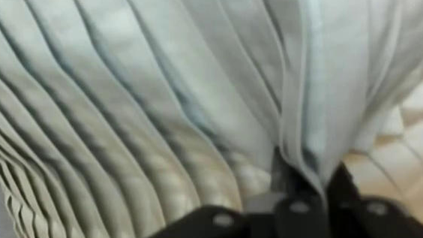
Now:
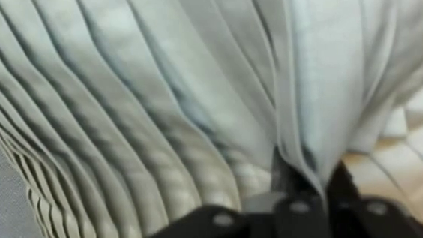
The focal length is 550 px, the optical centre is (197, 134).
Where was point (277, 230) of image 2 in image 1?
on the gripper
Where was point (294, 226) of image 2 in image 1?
on the gripper
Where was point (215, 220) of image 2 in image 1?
on the gripper
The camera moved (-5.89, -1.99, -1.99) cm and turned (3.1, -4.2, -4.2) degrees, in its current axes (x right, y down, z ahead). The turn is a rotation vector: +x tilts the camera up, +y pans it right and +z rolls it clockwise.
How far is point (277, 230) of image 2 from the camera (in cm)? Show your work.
Match in image 1: it moves with the camera, so can't triangulate
Estimated depth: about 11.9 cm
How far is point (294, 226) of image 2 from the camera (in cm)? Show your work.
Match in image 1: it moves with the camera, so can't triangulate
Estimated depth: about 12.0 cm
